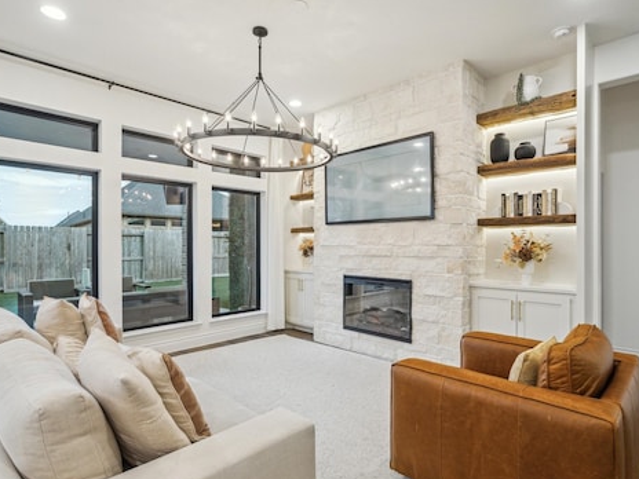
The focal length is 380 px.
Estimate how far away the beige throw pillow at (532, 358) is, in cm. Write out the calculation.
Opposite edges: (552, 337), (530, 385)
True span ≈ 24.8 cm
Apparent span = √((552 - 530)² + (385 - 337)²) = 53 px
Depth = focal length × true span / apparent span = 380 × 24.8 / 53 = 177.8 cm
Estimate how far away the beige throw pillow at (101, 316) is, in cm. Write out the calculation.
Opposite edges: (84, 293), (118, 342)
True span ≈ 40.5 cm
Apparent span = √((118 - 84)² + (342 - 293)²) = 60 px
Depth = focal length × true span / apparent span = 380 × 40.5 / 60 = 256.5 cm
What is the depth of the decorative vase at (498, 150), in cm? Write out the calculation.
Opposite edges: (500, 132), (500, 162)
True span ≈ 30.6 cm
Apparent span = 162 - 132 = 30 px
Depth = focal length × true span / apparent span = 380 × 30.6 / 30 = 387.6 cm
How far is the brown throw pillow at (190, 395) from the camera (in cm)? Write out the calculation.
Opposite edges: (167, 354), (207, 437)
True span ≈ 34.3 cm
Apparent span = √((207 - 167)² + (437 - 354)²) = 92 px
Depth = focal length × true span / apparent span = 380 × 34.3 / 92 = 141.7 cm
